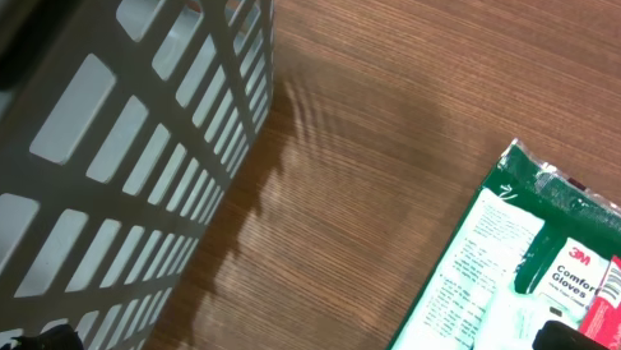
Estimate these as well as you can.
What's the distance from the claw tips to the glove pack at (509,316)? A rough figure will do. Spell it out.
twenty-three centimetres
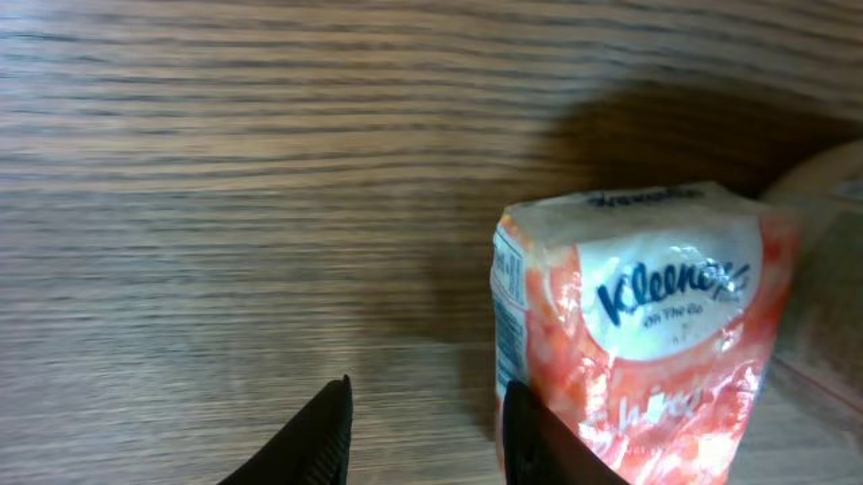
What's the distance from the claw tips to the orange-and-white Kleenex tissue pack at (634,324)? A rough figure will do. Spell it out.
five centimetres
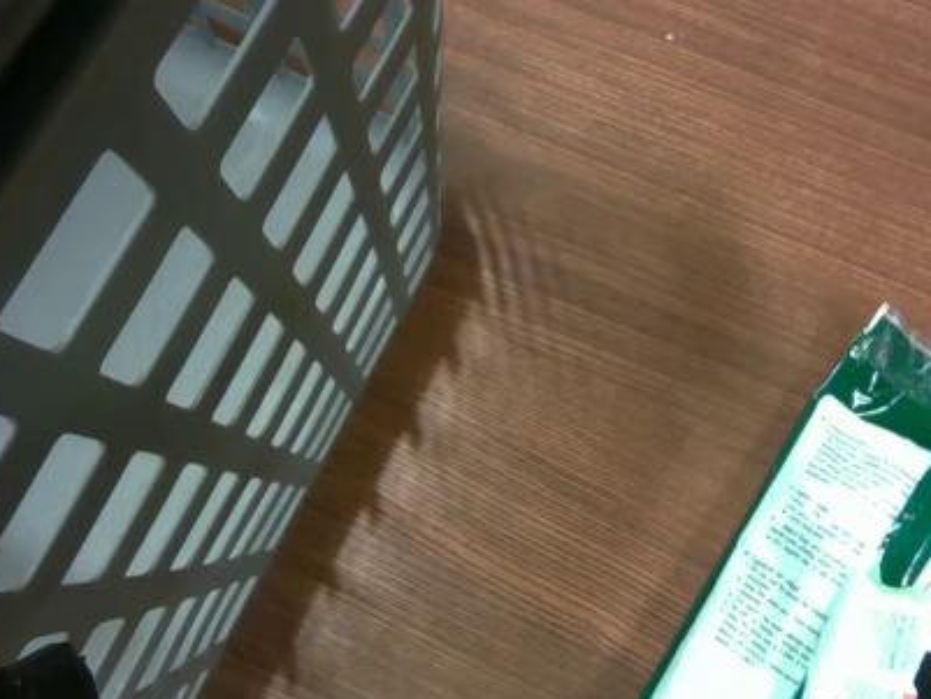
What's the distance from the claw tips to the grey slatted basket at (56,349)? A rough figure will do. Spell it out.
nine centimetres
